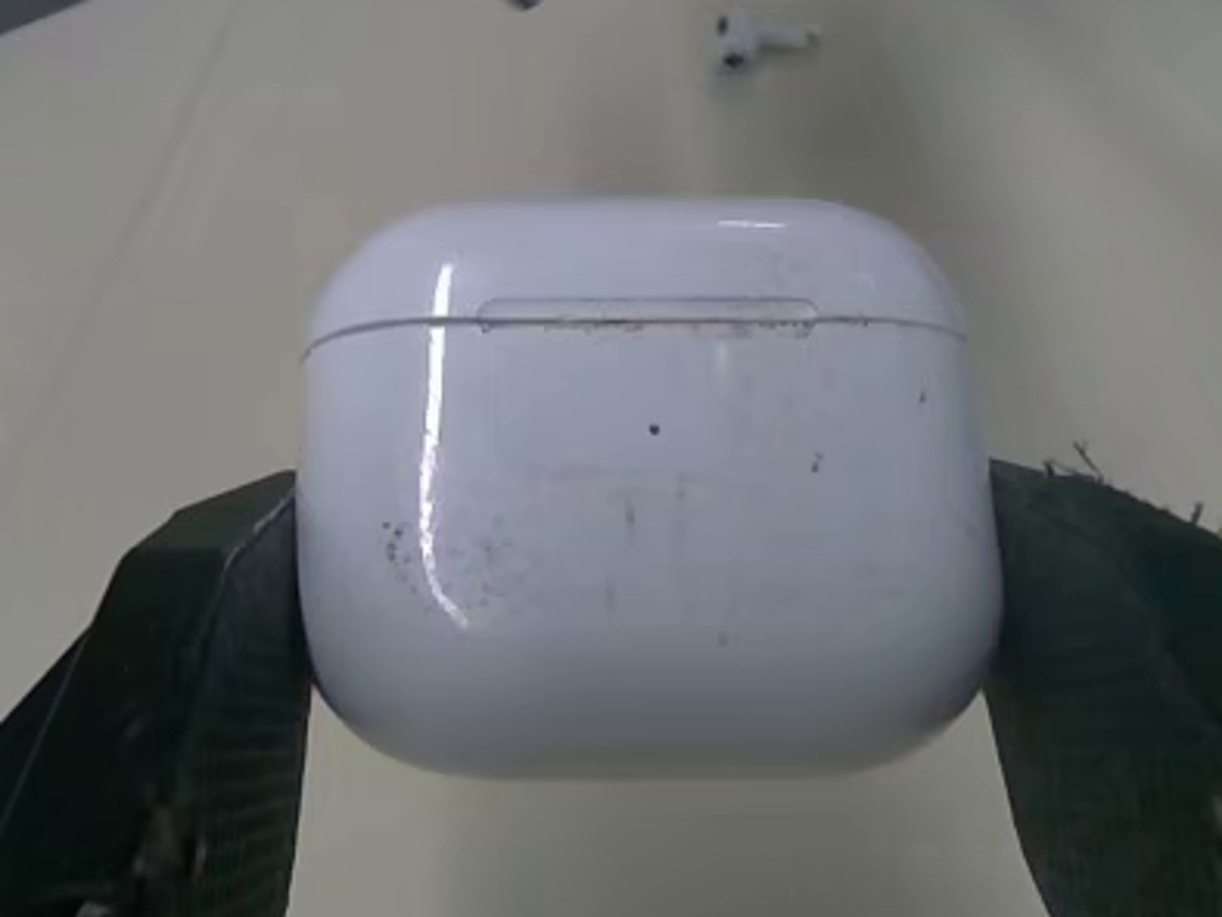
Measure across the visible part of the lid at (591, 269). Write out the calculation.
True size ≈ 4.6 cm
Edges: (338, 275), (932, 261)
Apparent size = √((932 − 338)² + (275 − 261)²) = 594 px
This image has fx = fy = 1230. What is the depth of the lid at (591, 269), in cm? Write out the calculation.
Depth = focal length × true size / apparent size = 1230 × 4.6 / 594 = 9.5 cm
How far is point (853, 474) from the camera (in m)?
0.083
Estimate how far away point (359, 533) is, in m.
0.084
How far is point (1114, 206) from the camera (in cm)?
25.2
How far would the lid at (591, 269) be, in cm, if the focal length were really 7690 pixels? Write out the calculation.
Depth = focal length × true size / apparent size = 7690 × 4.6 / 594 = 59.6 cm
